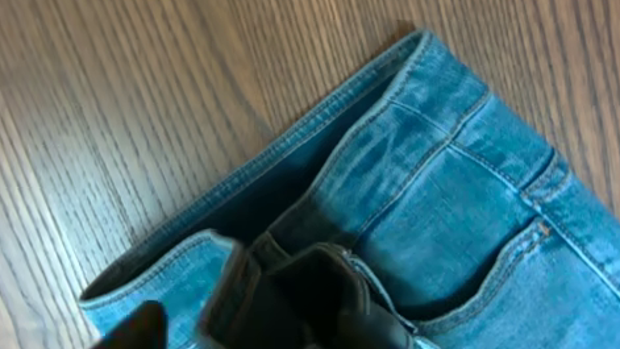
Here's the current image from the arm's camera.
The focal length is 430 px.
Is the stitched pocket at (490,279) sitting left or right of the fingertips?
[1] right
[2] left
[1] right
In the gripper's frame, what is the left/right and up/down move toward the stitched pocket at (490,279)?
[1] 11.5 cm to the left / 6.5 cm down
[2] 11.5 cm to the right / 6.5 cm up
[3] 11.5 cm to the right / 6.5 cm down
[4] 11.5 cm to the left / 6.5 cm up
[3] 11.5 cm to the right / 6.5 cm down
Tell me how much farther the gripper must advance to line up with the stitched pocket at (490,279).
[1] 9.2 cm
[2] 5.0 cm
[1] 9.2 cm
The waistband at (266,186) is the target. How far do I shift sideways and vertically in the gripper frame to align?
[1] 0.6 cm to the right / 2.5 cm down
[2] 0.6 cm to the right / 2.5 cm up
[1] 0.6 cm to the right / 2.5 cm down
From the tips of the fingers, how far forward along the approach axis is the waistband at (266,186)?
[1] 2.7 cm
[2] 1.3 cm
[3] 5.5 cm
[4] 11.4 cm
[4] 11.4 cm
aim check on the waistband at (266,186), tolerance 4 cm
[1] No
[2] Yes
[2] Yes
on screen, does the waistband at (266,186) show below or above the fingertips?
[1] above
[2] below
[1] above
